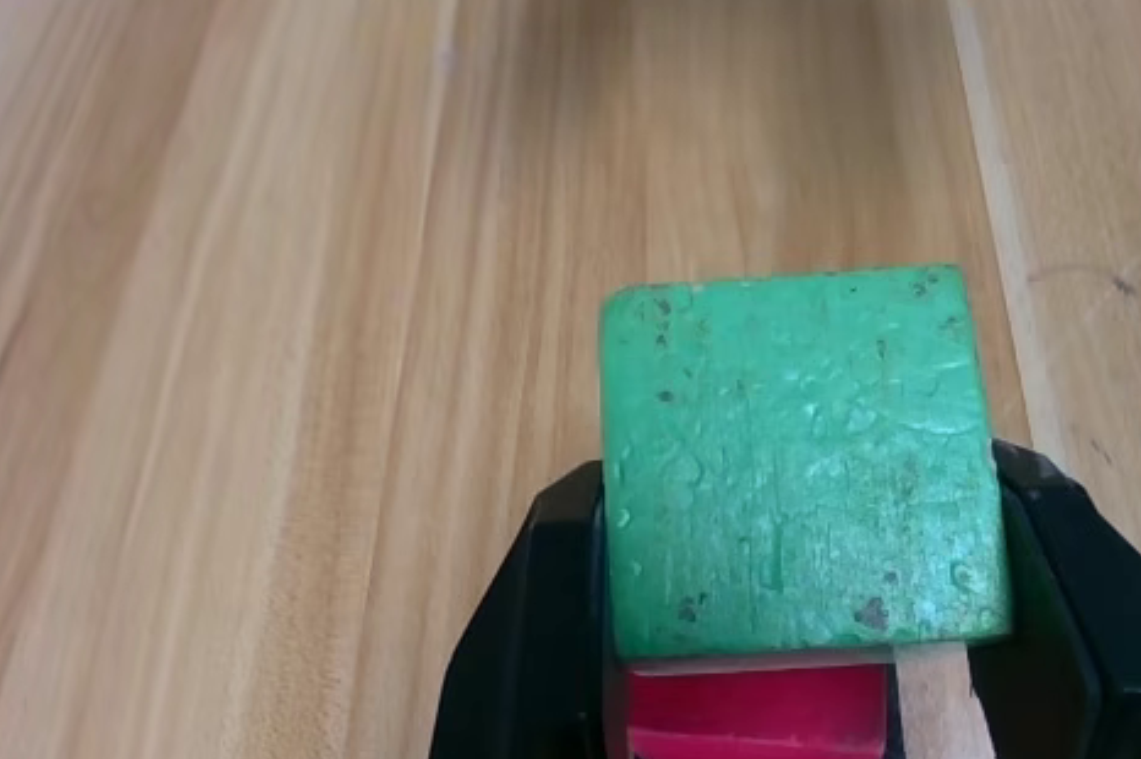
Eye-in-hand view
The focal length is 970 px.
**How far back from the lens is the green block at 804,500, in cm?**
9.8

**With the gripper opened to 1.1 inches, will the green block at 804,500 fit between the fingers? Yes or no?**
No.

